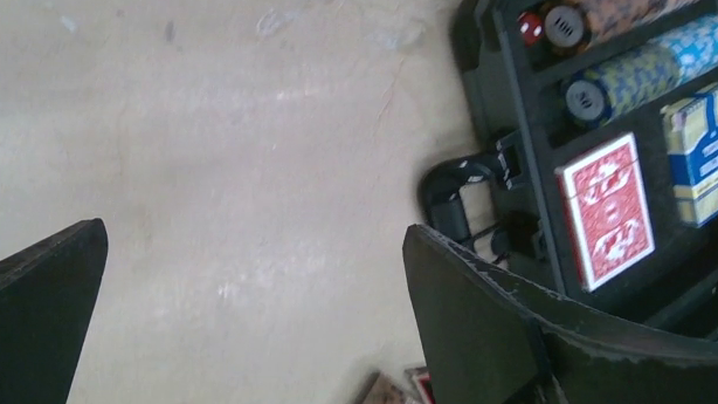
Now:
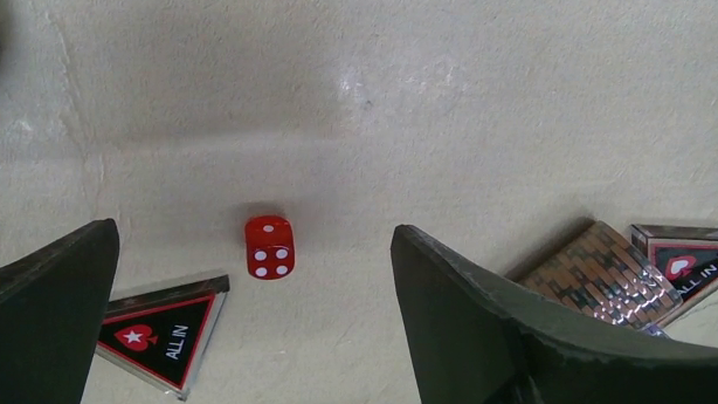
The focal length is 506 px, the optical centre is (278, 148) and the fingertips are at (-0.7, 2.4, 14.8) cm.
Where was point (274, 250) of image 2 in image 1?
out of view
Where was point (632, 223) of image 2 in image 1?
[404, 369]
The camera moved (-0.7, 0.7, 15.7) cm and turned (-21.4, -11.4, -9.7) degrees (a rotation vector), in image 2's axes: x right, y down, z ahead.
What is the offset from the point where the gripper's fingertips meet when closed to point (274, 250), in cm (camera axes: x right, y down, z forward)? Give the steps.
Same point in image 1: out of view, so can't triangulate
Depth ~ 18.3 cm
Right of the camera = (x - centre x) * depth / focal length = (274 - 278) * 18.3 / 506 = -0.1 cm
Down from the camera = (y - centre y) * depth / focal length = (250 - 148) * 18.3 / 506 = 3.7 cm
From the fingertips = (right, down, depth) - fingertips = (-0.1, 3.7, 18.3) - (-0.7, 2.4, 14.8) = (0.6, 1.3, 3.5) cm
Between the fingers? no
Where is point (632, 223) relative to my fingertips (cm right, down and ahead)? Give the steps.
Same point in image 1: (404, 369)
Lens distortion: small
With the camera's turn undone = (404, 369) rotated by (21.4, 11.4, 9.7) degrees = (477, 200)
Disparity in x = 477 - 632 = -155 px
Pixels from centre = 477 - 278 = 199 px
Depth = (focal length * move right - pixels from centre * move ahead) / disparity = (506 * (-0.7) - 199 * 15.7) / (-155) = (-354.2 - 3124.3) / (-155) = -3478.5 / (-155) = 22.4 cm
Right of the camera = (x - centre x) * depth / focal length = (632 - 278) * 22.4 / 506 = 15.7 cm
Down from the camera = (y - centre y) * depth / focal length = (223 - 148) * 22.4 / 506 = 3.3 cm
From the fingertips = (right, down, depth) - fingertips = (15.7, 3.3, 22.4) - (-0.7, 2.4, 14.8) = (16.4, 0.9, 7.6) cm
Between the fingers? no
